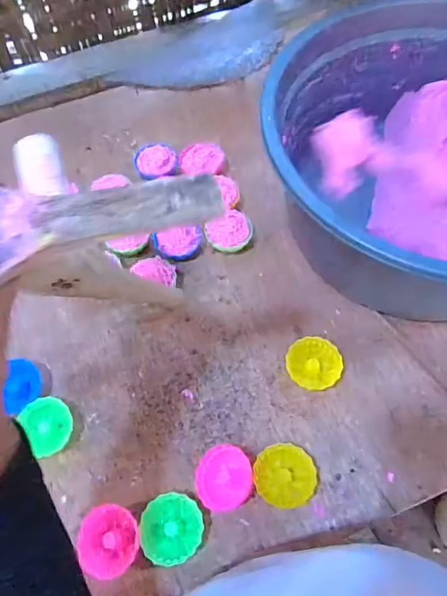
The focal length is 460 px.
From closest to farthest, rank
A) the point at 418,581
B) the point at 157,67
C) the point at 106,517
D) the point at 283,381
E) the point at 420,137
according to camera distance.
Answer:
1. the point at 418,581
2. the point at 106,517
3. the point at 283,381
4. the point at 420,137
5. the point at 157,67

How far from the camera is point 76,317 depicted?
579 mm

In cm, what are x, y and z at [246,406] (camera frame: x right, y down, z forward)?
(2.6, 12.1, 51.8)

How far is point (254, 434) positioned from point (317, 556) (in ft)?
0.61

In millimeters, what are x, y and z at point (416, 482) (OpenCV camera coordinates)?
(198, 189, 474)

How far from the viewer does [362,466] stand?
1.578ft

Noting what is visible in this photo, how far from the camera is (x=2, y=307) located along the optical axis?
0.24 m

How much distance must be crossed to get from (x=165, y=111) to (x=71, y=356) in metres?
0.41

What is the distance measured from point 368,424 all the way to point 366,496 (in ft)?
0.24

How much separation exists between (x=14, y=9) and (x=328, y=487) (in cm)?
87.9

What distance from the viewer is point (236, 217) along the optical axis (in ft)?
1.98

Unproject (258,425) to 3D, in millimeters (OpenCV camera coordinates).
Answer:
(38, 140, 509)

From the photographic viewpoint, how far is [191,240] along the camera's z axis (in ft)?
1.97

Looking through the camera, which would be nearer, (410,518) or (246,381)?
(246,381)

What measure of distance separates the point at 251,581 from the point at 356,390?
262 mm

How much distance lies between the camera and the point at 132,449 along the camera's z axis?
1.641 feet

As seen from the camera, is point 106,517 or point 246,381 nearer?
point 106,517

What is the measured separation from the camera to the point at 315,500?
0.47 metres

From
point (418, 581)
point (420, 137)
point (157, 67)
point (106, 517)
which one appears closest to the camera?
point (418, 581)

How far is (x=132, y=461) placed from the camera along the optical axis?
0.49 m

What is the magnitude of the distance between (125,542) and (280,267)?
361mm

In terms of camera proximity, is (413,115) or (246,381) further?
(413,115)

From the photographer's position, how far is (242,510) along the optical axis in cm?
46.8
